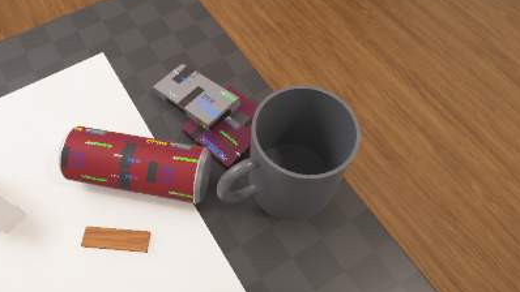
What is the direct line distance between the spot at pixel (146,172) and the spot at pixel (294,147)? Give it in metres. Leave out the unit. 0.154
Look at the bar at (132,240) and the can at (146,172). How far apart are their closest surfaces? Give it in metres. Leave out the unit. 0.032
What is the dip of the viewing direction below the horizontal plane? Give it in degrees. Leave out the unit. 62
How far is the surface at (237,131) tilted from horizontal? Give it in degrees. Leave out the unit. 0
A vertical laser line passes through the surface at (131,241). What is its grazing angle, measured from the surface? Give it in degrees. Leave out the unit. 90
